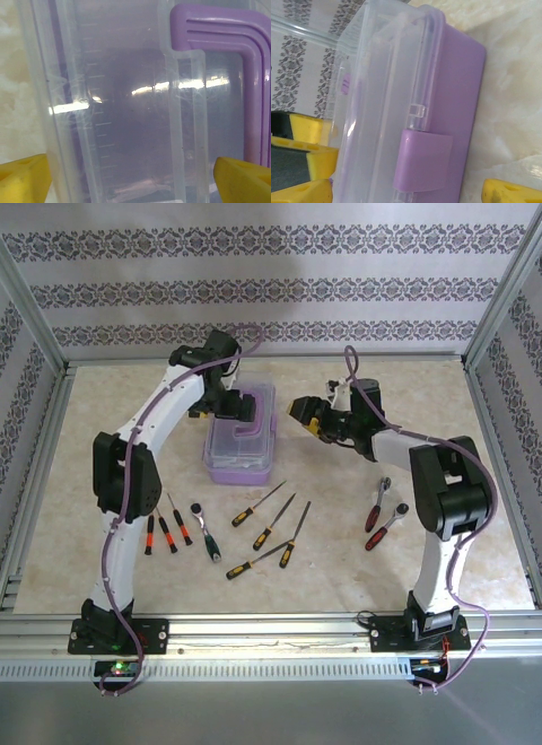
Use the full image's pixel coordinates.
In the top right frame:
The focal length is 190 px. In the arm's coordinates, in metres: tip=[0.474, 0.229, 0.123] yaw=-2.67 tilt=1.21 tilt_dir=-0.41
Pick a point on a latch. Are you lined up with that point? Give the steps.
Latch: at (423, 162)
Going straight down, the gripper lands at: (525, 186)
Gap right in the image ≈ -0.041 m
Gap up in the image ≈ 0.019 m
Image right, in the arm's axes = (cos(yaw), sin(yaw)) = (cos(-2.67), sin(-2.67)) = (-0.891, -0.454)
Image up, in the arm's axes = (-sin(yaw), cos(yaw)) = (0.454, -0.891)
Move = gap right * image right + gap up * image up = -0.041 * (-0.891, -0.454) + 0.019 * (0.454, -0.891) = (0.045, 0.002) m
New position = tip + move = (0.474, 0.229) + (0.045, 0.002) = (0.519, 0.231) m
Length of the move = sqrt(0.045^2 + 0.002^2) = 0.045 m
Lined up (within 0.02 m)? 0.045 >= 0.02, so no
